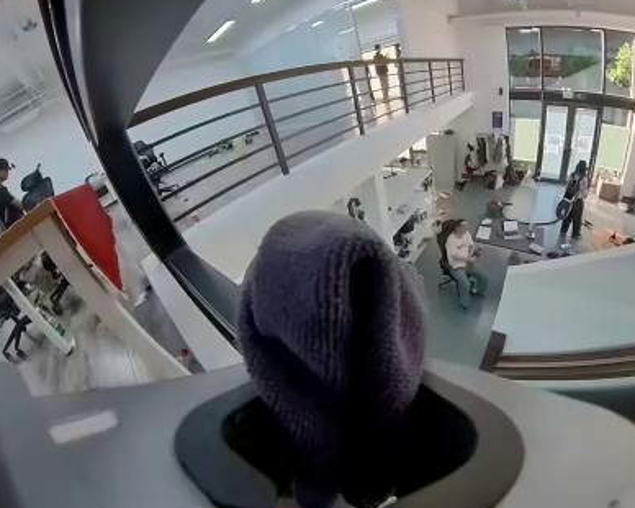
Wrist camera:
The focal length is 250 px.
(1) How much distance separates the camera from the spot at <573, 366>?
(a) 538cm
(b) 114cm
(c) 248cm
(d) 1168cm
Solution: (b) 114cm
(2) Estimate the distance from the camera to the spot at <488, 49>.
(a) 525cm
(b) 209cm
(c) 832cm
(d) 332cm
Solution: (d) 332cm
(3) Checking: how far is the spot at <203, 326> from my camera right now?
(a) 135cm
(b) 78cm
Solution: (b) 78cm
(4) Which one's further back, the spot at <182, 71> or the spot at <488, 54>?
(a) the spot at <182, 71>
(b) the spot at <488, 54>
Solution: (a) the spot at <182, 71>
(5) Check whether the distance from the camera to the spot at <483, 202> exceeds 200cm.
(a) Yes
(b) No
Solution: (a) Yes
